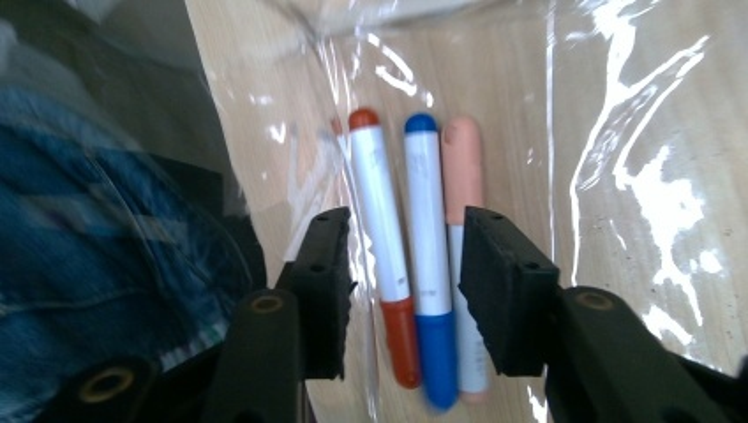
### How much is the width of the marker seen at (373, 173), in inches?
0.5

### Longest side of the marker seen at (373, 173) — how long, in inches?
5.3

